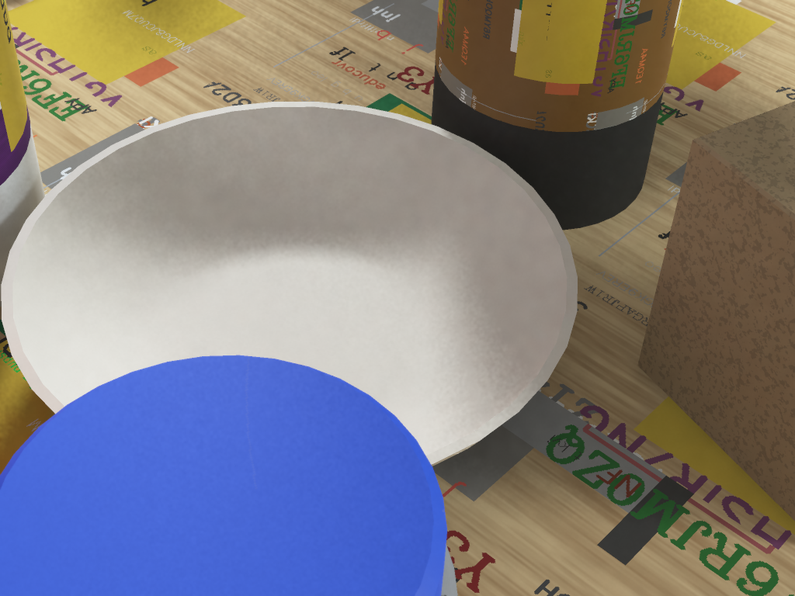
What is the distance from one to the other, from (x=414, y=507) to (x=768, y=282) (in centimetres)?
16.1

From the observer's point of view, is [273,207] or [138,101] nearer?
[273,207]

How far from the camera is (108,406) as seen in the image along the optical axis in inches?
7.37

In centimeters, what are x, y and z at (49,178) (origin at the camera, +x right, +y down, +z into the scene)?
(-11.8, -4.1, 42.4)

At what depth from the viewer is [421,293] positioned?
0.383 m

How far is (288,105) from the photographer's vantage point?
40.3cm

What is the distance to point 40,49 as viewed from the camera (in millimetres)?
481

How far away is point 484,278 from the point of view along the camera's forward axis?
37.7 cm

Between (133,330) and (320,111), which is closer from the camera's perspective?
(133,330)

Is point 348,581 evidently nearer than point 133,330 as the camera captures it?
Yes

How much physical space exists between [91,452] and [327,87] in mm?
306

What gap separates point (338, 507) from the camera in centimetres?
17.5

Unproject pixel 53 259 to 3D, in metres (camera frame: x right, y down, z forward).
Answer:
(-0.099, -0.011, 0.359)

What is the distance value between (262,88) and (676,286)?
195 mm

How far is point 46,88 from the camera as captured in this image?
1.516ft

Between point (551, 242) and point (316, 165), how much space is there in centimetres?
8.8

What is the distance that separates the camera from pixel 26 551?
0.551 feet
